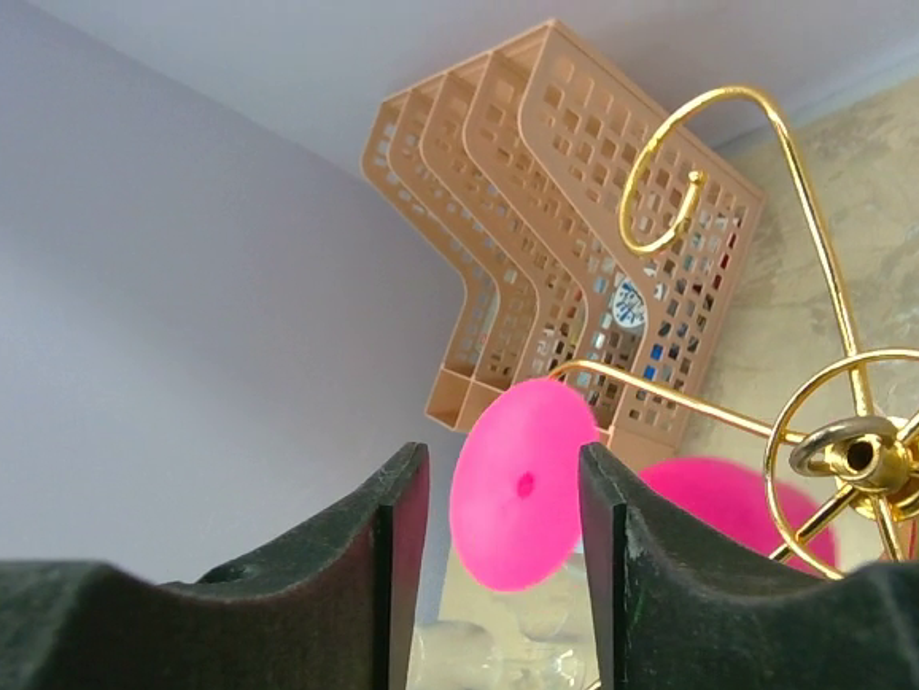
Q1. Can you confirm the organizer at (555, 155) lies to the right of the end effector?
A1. yes

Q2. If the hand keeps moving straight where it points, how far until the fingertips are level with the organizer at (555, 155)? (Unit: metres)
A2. Roughly 0.330 m ahead of the tips.

